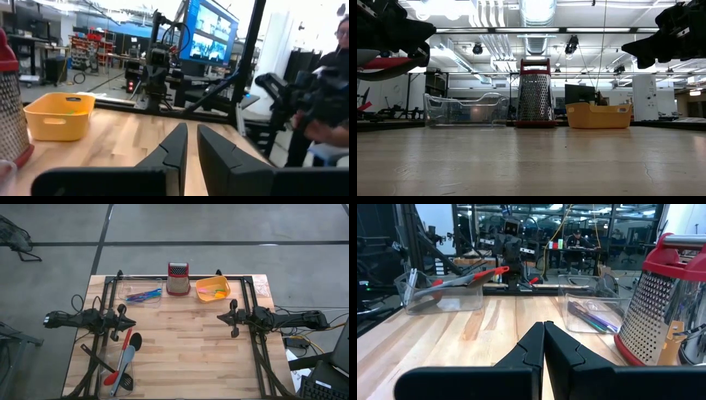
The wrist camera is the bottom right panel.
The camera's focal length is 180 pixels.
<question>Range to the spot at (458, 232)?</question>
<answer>About 1954 millimeters from the camera.</answer>
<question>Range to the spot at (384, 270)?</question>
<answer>About 2725 millimeters from the camera.</answer>
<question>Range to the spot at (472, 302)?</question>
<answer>About 585 millimeters from the camera.</answer>
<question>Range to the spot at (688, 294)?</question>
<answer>About 271 millimeters from the camera.</answer>
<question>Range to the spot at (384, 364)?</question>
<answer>About 335 millimeters from the camera.</answer>
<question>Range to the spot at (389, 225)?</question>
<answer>About 2879 millimeters from the camera.</answer>
